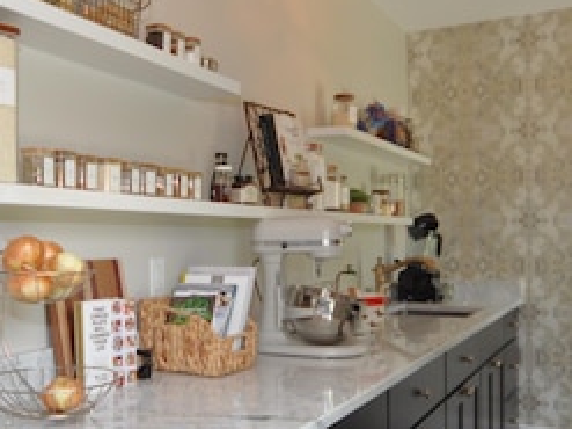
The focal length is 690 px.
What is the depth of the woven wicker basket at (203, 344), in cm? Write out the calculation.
Edge pixels: (139, 331), (257, 345)
Physical size ~ 31.6 cm
Apparent size = sqrt((257 - 139)**2 + (345 - 331)**2) = 119 px
Distance from the camera = focal length * physical size / apparent size = 690 * 31.6 / 119 = 183.2 cm
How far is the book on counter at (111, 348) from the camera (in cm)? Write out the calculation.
Edge pixels: (105, 298), (105, 386)
Physical size ~ 20.9 cm
Apparent size = 386 - 298 = 88 px
Distance from the camera = focal length * physical size / apparent size = 690 * 20.9 / 88 = 163.9 cm
